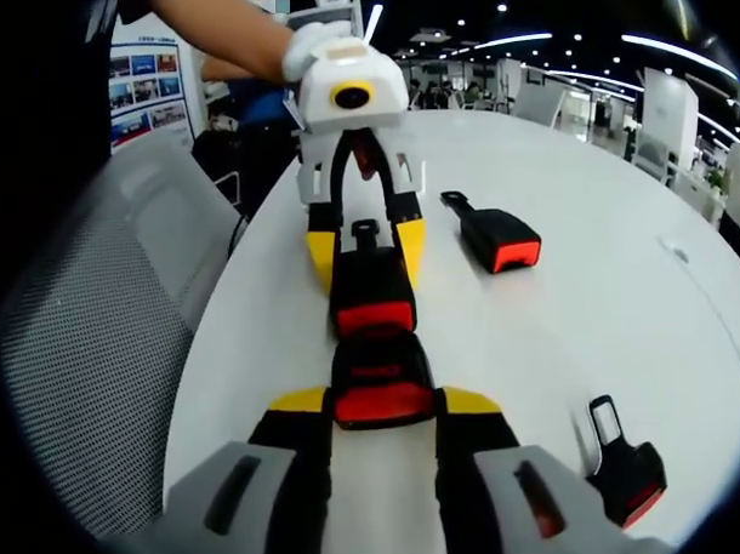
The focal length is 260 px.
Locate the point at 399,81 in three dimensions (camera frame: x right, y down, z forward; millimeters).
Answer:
(18, -127, 130)

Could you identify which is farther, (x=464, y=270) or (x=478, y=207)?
(x=478, y=207)

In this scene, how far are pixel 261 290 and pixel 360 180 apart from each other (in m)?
0.253

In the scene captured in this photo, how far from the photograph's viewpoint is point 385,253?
18.6 cm

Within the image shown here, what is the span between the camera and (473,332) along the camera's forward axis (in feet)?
0.500

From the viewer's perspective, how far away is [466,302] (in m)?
0.173

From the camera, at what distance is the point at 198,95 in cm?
144.8

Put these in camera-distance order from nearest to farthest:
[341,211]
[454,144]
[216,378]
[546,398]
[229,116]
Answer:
1. [546,398]
2. [216,378]
3. [341,211]
4. [454,144]
5. [229,116]

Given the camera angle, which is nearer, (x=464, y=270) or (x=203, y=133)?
(x=464, y=270)

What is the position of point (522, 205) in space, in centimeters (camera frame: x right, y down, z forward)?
(19.1, -9.1, 27.2)

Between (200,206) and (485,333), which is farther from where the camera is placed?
(200,206)

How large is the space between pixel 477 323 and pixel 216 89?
251.2 centimetres

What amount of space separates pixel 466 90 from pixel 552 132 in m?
4.989

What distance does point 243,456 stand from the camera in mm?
52

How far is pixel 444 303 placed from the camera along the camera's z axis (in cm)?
17.5

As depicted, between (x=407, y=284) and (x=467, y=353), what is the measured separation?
0.057 metres

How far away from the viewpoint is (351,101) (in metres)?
0.138

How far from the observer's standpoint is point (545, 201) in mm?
278

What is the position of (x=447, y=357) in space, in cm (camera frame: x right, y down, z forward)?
(4.6, 4.8, 14.3)

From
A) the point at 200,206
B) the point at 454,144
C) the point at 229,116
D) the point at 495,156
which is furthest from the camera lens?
the point at 229,116

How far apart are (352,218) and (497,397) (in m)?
0.235

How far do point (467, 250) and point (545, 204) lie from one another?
0.172 meters

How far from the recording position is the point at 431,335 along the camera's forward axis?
0.515 feet
